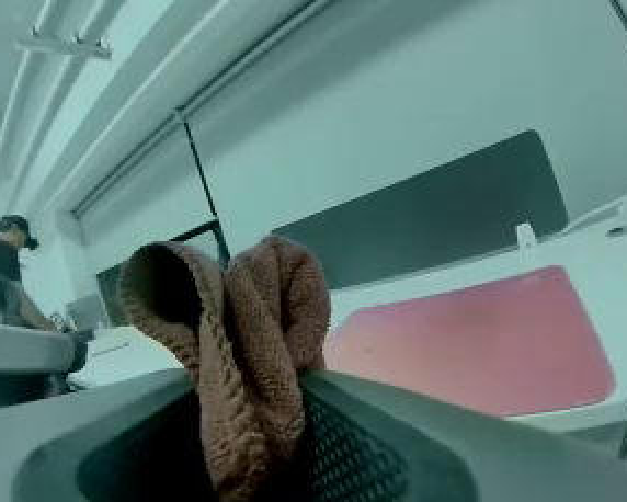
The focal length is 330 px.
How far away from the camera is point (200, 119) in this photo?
4.963 feet

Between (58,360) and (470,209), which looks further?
(470,209)

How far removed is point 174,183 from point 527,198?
163.4 cm

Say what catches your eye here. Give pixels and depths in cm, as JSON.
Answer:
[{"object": "brown cloth", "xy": [240, 334], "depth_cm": 9.6}]

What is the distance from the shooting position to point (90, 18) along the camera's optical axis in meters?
0.934

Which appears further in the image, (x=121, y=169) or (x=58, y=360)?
(x=121, y=169)

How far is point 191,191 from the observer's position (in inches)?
64.88

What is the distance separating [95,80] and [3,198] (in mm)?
1721

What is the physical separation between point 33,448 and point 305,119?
4.336 ft

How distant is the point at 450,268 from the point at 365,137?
571 mm

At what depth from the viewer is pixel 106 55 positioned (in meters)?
1.115

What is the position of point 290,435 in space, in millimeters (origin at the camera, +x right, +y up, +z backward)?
(-5, -52, -90)

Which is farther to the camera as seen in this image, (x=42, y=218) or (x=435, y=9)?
(x=42, y=218)

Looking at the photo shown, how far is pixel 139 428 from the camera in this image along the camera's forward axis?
0.069 m

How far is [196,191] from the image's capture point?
5.356ft

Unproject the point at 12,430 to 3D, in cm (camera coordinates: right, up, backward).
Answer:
(-6.0, -4.1, -4.9)

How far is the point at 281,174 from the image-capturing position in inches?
53.43

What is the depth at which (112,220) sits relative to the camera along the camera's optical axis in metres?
2.145
